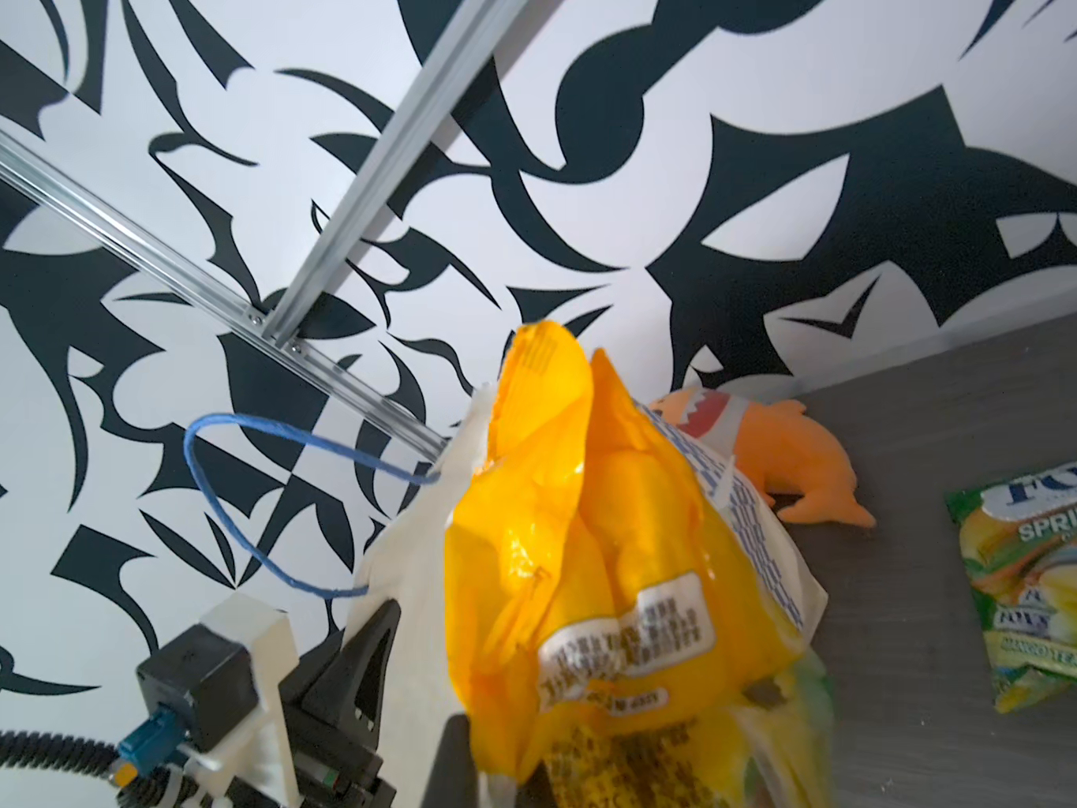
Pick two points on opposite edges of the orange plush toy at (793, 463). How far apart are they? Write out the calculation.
Real size ~ 16.6 cm
Edge pixels: (706, 389), (867, 526)
Apparent size = sqrt((867 - 706)**2 + (526 - 389)**2) = 211 px
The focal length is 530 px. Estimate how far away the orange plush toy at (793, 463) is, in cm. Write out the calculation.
Depth = focal length * real size / apparent size = 530 * 16.6 / 211 = 41.7 cm
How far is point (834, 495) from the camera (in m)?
0.397
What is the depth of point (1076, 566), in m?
0.283
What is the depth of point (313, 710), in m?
0.259
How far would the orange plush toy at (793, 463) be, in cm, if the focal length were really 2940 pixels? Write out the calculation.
Depth = focal length * real size / apparent size = 2940 * 16.6 / 211 = 231.3 cm
